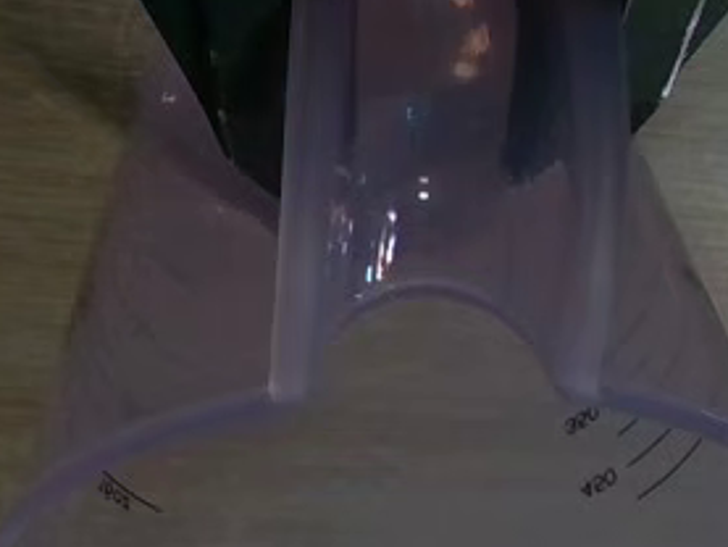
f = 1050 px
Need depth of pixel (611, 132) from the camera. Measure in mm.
86
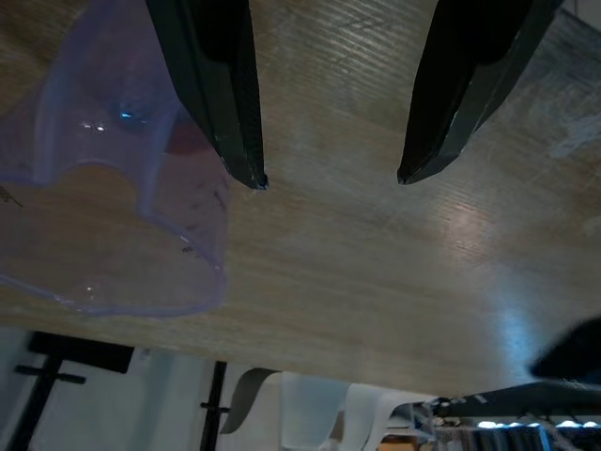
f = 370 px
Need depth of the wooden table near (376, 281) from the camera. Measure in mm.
372
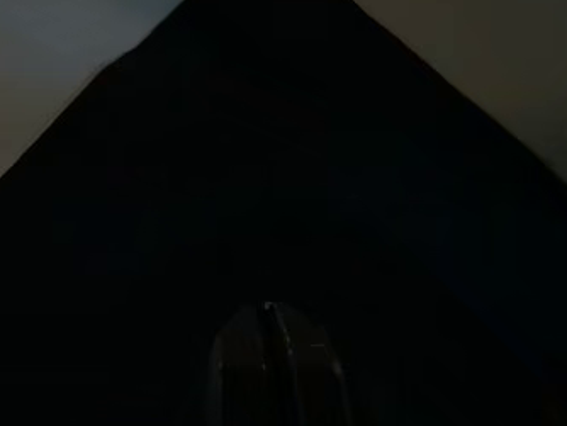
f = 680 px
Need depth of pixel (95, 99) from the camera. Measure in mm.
706
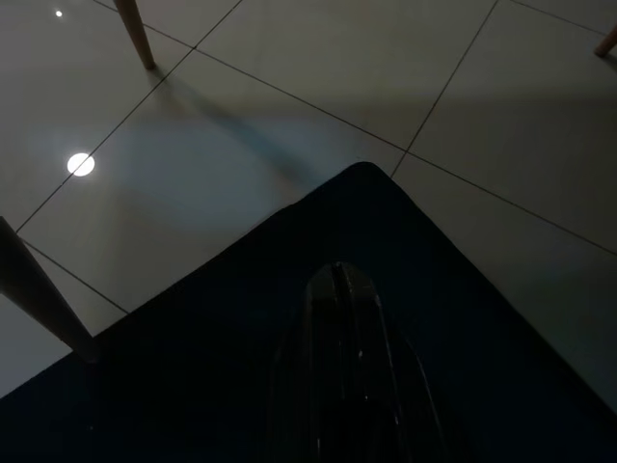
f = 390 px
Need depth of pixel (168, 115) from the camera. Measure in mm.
881
